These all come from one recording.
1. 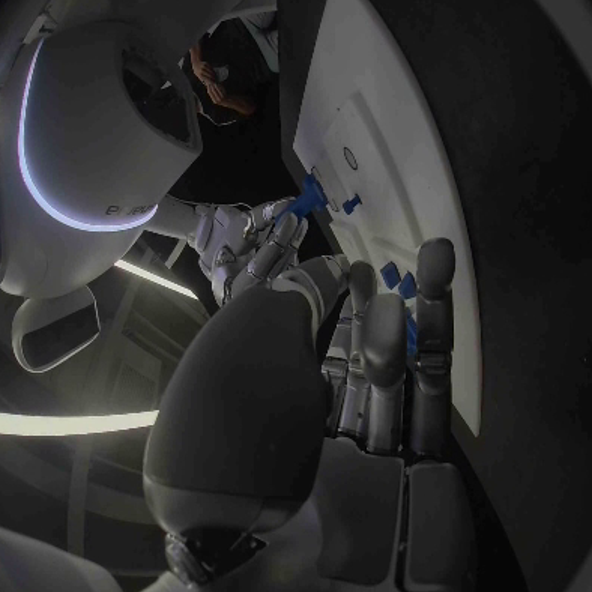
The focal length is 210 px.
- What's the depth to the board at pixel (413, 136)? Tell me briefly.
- Somewhere near 92mm.
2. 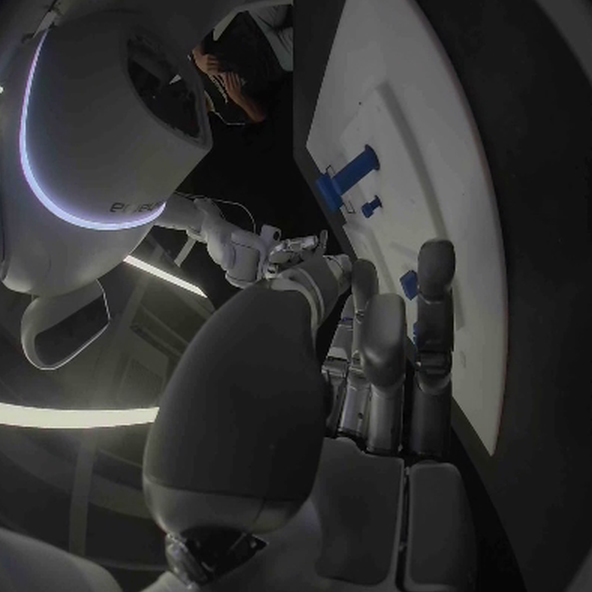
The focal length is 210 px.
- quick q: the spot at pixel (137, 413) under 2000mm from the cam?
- yes
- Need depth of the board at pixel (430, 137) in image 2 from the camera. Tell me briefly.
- Somewhere near 88mm.
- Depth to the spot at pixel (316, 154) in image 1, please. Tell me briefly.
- Looks like 273mm.
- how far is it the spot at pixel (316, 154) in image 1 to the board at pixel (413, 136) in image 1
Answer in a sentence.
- I get 207mm.
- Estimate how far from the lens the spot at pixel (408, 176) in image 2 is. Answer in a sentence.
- The camera is 118mm from the spot at pixel (408, 176) in image 2.
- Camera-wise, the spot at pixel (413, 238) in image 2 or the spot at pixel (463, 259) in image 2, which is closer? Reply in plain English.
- The spot at pixel (463, 259) in image 2, by the look of it.
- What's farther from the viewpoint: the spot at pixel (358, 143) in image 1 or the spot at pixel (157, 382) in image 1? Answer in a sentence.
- It would be the spot at pixel (157, 382) in image 1.
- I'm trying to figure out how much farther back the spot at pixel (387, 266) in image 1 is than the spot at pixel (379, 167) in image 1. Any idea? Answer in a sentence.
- I'd say 77mm.
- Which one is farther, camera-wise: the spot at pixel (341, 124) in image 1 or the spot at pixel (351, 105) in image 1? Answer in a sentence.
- I think the spot at pixel (341, 124) in image 1.
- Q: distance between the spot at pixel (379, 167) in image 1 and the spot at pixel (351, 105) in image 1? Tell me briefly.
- Straight line: 40mm.
